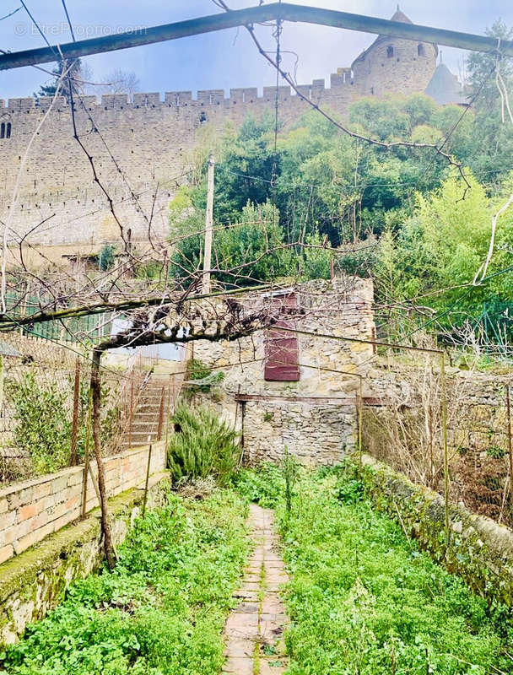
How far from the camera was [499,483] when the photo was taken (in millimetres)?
5039

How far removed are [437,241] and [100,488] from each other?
10.8 m

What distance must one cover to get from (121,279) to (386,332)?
302 inches

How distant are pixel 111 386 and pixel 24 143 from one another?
84.7 feet

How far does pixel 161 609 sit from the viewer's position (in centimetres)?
331

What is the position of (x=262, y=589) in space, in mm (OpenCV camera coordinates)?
(55, 2193, 4109)

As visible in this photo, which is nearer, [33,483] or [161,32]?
[161,32]

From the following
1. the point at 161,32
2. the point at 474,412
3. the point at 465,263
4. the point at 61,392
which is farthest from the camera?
the point at 465,263

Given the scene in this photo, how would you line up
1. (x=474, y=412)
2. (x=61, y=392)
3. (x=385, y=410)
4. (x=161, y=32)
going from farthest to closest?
(x=385, y=410) > (x=474, y=412) > (x=61, y=392) > (x=161, y=32)

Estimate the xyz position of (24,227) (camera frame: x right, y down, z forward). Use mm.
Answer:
(-11380, -5391, 23109)

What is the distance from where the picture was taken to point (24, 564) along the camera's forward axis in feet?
9.35

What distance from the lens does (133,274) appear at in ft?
10.6

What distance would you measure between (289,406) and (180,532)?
528 cm

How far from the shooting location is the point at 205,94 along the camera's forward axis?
88.4ft

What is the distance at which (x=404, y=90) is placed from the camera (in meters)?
25.8

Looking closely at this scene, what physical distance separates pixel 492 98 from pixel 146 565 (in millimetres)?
18659

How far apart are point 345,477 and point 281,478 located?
1.27 meters

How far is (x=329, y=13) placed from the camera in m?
1.14

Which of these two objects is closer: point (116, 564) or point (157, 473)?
point (116, 564)

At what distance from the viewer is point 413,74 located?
84.7 feet

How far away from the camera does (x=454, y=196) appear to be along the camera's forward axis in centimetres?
1157

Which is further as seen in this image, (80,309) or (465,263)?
(465,263)

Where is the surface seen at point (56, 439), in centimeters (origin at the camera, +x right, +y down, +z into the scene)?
(-201, 103, 477)
